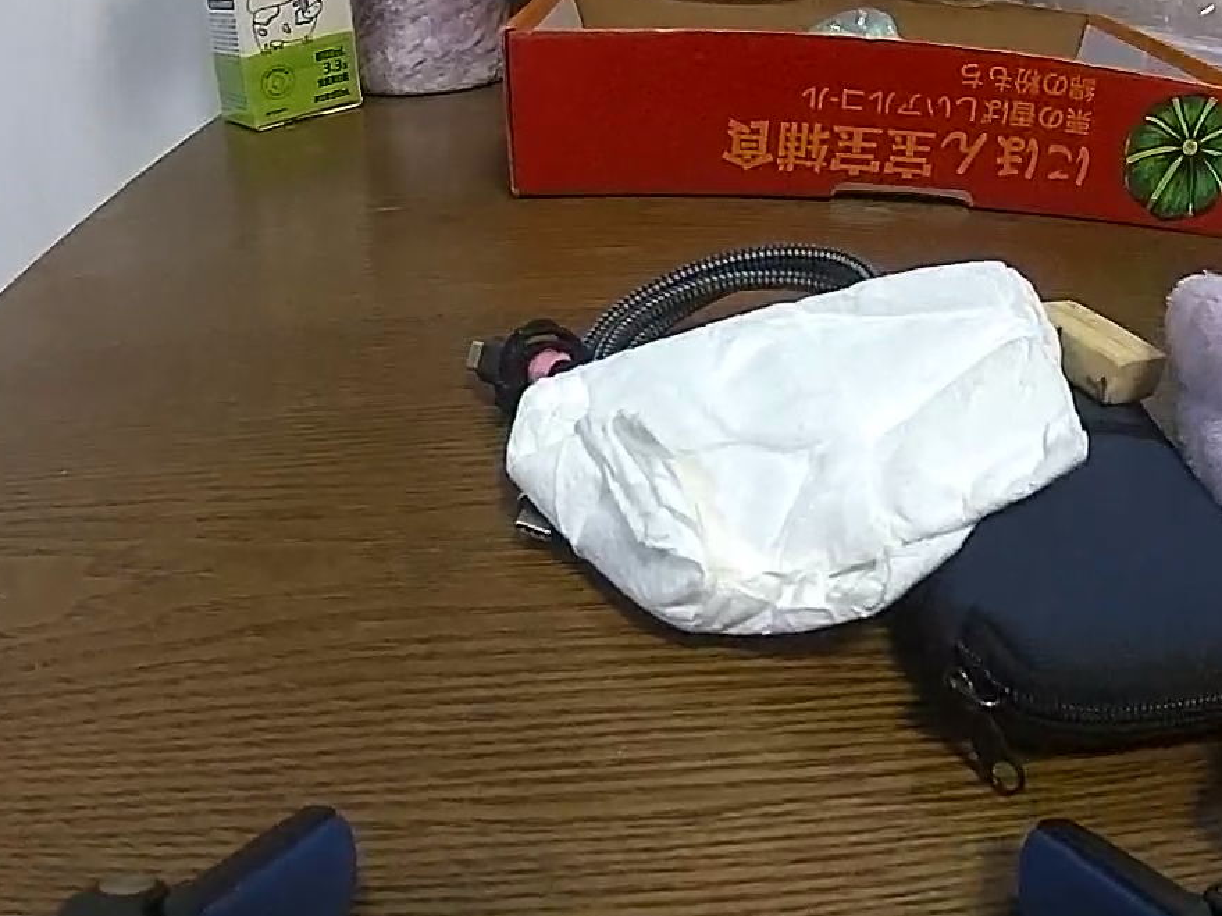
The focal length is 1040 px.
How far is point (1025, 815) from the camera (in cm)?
16.6
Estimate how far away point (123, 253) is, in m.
0.386
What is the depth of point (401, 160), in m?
0.466
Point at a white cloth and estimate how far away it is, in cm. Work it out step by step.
Pixel: (761, 471)
Opposite edges: (564, 536), (1067, 386)
Size in the image = sqrt((1067 - 564)^2 + (536 - 386)^2) = 525 px
True size: about 10.2 cm
Distance from the camera = focal length * true size / size in the image = 1040 * 10.2 / 525 = 20.2 cm
